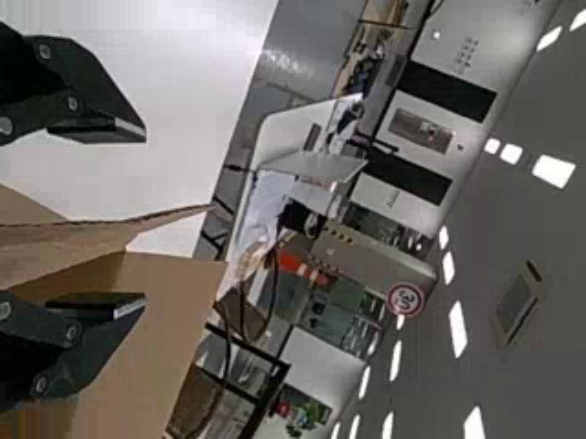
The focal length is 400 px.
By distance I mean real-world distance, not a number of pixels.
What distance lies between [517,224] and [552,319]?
2009mm

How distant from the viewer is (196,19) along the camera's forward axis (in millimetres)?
395

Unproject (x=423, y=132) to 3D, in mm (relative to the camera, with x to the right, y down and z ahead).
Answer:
(2964, -1970, 8799)

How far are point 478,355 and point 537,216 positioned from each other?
1.70 m

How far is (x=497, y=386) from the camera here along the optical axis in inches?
139.16

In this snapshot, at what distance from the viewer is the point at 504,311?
407.2 centimetres

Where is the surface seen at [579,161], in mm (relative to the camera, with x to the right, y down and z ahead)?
(2945, -595, 3897)

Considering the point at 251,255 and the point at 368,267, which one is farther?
the point at 368,267

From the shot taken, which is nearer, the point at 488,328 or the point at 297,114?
the point at 297,114

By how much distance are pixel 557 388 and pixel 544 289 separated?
105.3 cm

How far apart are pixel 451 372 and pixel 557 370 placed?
2167mm

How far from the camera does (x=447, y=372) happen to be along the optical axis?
4.92 metres

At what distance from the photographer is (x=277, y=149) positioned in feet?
3.83

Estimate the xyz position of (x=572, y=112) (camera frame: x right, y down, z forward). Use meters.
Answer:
(3.453, -1.328, 4.689)

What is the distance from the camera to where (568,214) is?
11.999ft

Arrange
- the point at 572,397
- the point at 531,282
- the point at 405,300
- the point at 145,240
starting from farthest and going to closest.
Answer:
the point at 405,300, the point at 531,282, the point at 572,397, the point at 145,240

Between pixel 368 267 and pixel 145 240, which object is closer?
pixel 145 240

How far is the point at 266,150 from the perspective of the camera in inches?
42.92

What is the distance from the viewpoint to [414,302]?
5161mm

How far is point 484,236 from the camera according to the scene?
5.96 meters

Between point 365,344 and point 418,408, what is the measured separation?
197.52 inches

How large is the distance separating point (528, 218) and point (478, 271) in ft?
3.94

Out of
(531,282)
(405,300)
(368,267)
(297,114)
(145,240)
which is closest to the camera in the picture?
(145,240)
